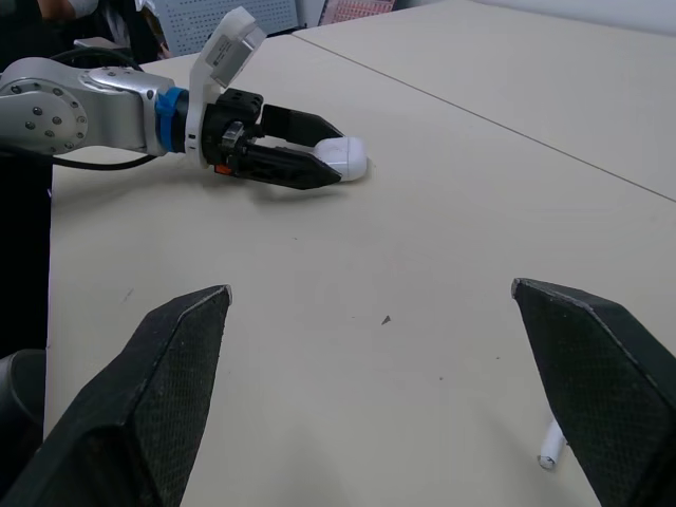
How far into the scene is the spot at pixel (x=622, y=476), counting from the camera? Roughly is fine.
The image puts the spot at pixel (x=622, y=476) at a depth of 65 mm.
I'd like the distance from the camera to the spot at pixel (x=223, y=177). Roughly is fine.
From where the picture was taken, the spot at pixel (x=223, y=177) is about 362 mm away.
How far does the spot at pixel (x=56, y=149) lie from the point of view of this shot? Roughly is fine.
The range from the camera to the spot at pixel (x=56, y=149) is 312 mm.
